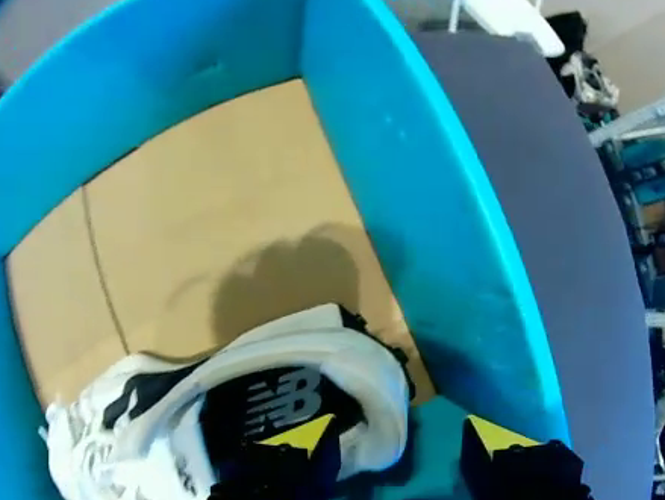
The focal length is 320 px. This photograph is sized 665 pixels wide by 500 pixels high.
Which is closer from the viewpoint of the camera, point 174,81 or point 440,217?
point 440,217

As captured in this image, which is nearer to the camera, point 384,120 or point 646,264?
point 384,120

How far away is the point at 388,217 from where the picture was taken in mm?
183

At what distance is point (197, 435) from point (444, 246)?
13.2 cm

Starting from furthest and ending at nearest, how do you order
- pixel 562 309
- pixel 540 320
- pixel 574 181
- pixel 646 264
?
pixel 646 264 > pixel 574 181 > pixel 562 309 > pixel 540 320

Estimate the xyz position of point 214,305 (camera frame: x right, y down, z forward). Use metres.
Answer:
(-0.086, 0.036, 0.216)

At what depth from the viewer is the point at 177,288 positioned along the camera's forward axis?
0.215 metres

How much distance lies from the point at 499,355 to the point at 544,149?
0.268m

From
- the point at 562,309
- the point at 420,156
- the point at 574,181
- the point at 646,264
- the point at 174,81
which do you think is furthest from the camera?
the point at 646,264

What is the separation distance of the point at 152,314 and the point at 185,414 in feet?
0.413

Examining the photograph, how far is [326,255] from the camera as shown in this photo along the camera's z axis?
228 mm

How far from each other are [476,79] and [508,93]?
4.0 cm

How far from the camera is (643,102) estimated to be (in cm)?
101.0

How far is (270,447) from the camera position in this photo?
8.5cm

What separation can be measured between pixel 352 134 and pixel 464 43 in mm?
231

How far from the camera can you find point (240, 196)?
0.228m

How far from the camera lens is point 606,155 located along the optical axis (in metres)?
0.846

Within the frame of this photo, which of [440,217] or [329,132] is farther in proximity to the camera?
[329,132]

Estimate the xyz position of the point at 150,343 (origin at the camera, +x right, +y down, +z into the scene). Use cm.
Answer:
(-14.1, 6.2, 20.7)

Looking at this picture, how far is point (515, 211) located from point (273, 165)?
0.698ft

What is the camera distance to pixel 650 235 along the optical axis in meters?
0.735

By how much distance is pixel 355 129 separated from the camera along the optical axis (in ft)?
0.585

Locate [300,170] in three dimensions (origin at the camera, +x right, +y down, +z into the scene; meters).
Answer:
(-0.025, -0.060, 0.235)
